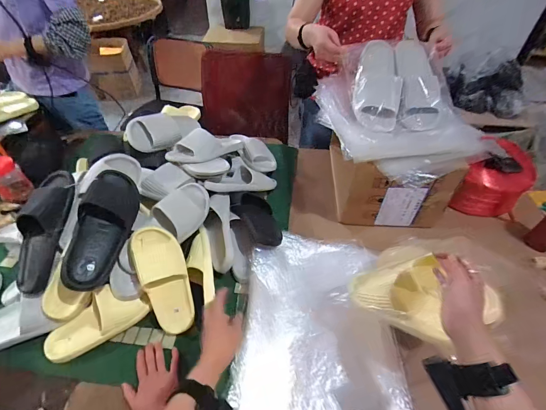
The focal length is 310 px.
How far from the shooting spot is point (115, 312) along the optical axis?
676mm

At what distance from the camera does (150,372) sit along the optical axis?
63.3 cm

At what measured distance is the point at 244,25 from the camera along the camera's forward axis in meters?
2.109

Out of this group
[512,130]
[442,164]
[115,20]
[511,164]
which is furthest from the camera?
[115,20]

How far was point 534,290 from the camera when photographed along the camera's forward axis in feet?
2.465

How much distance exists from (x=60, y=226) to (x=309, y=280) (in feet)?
1.898

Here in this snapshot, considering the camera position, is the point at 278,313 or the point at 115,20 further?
the point at 115,20

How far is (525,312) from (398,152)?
53.5 centimetres

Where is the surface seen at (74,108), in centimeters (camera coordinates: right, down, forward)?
(-77.2, -37.6, 119.0)

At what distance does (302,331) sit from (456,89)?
7.078ft

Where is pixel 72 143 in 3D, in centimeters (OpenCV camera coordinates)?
(-78.9, -24.3, 120.5)

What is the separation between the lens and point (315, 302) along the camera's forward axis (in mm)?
701

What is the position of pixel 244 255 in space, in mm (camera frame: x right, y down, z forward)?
(-72, 127, 777)

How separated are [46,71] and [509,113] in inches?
88.54

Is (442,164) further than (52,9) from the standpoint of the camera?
No

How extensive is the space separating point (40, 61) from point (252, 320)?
43.90 inches

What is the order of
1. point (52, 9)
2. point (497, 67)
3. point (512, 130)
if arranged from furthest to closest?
point (497, 67)
point (512, 130)
point (52, 9)

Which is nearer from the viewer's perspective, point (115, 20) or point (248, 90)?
point (248, 90)

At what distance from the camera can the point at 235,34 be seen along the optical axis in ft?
7.002

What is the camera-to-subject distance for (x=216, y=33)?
7.091 feet

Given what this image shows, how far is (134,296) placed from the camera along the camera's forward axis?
69.2 cm

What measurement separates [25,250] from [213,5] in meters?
2.036

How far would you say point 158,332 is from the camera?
2.306ft
